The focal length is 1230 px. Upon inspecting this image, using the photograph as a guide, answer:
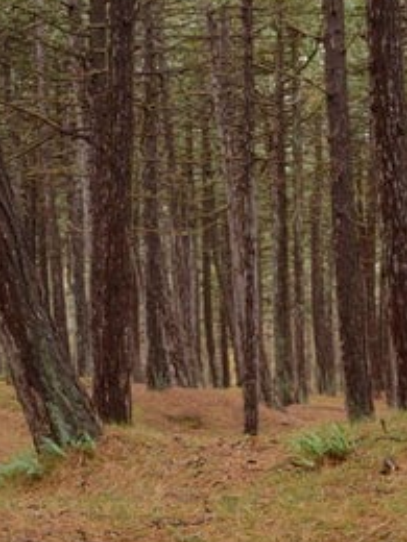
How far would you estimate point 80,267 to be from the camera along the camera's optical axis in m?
31.7

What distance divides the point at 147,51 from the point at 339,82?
8707mm

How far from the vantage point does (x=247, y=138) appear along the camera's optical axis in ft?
66.7

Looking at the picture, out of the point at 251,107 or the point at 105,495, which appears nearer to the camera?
the point at 105,495

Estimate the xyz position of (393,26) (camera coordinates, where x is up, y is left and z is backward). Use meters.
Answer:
(2.68, -2.09, -13.76)

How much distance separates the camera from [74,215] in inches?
1241

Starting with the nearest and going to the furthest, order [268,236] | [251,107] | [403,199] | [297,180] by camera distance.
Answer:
[403,199] → [251,107] → [297,180] → [268,236]

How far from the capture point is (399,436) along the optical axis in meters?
11.3

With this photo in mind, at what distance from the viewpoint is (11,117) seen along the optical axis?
29635mm

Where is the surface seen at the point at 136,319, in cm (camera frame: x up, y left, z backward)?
(-132, 178, -3296)

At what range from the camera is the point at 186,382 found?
1152 inches

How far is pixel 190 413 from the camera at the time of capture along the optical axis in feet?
82.6

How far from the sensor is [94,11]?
20983 millimetres

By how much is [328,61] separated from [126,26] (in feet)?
12.4

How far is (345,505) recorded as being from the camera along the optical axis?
9.88 metres

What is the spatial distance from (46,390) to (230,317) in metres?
27.3

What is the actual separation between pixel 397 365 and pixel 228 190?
1053cm

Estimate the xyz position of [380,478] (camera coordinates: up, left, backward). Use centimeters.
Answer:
(-178, -152, -1038)

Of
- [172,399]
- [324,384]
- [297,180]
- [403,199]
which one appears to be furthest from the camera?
[324,384]

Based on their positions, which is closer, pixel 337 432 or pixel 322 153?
pixel 337 432

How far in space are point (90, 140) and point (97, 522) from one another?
7.27 meters

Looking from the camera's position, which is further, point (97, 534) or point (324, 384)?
point (324, 384)

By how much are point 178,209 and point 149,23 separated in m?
10.8
